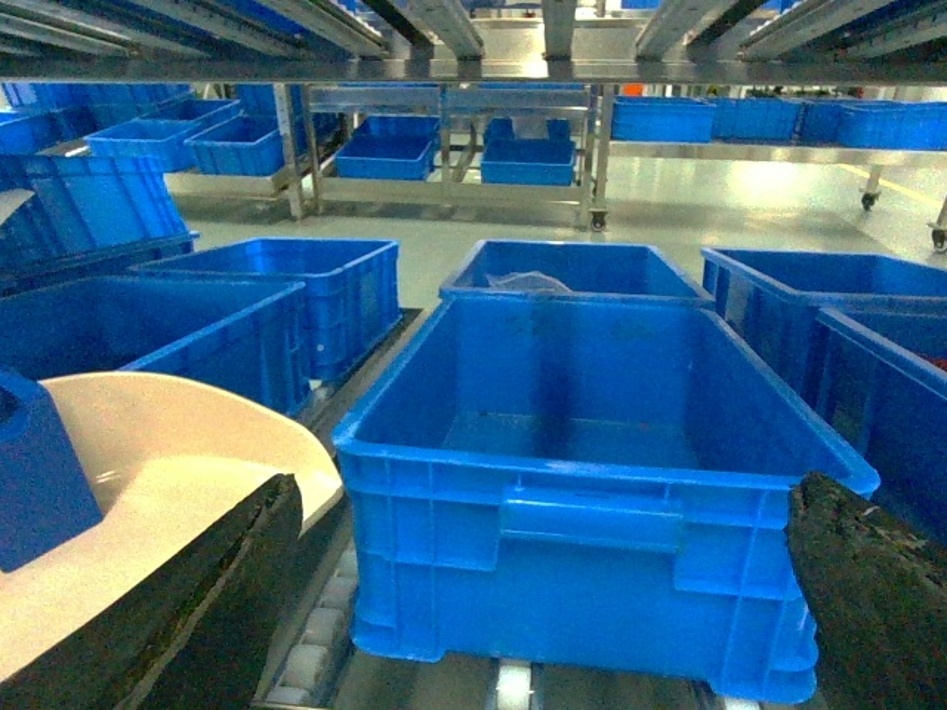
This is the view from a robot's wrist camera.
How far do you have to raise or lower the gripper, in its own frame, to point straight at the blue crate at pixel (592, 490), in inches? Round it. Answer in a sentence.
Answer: For the arm to point straight at the blue crate at pixel (592, 490), its up/down shift in the tool frame is 6 inches down.
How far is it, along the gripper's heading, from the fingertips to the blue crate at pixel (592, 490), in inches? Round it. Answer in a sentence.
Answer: The blue crate at pixel (592, 490) lies ahead of the gripper tips, along the gripper axis, by 7 inches.
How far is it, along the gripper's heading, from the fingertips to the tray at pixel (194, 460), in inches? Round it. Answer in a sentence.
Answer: The tray at pixel (194, 460) lies ahead of the gripper tips, along the gripper axis, by 8 inches.
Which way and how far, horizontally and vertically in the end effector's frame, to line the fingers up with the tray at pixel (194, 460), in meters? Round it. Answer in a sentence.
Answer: To center the tray at pixel (194, 460) on the tool axis, the gripper moves 0.18 meters to the left and 0.15 meters down.
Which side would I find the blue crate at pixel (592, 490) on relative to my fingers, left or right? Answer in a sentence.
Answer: Aligning the TCP with the blue crate at pixel (592, 490) requires a shift to the right.
